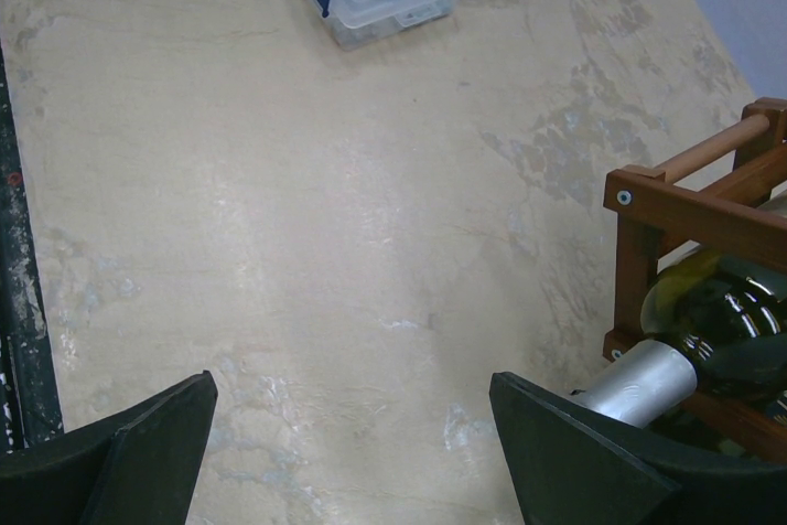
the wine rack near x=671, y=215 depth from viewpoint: 0.220 meters
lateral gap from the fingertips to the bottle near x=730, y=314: 0.170 meters to the right
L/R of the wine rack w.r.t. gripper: right
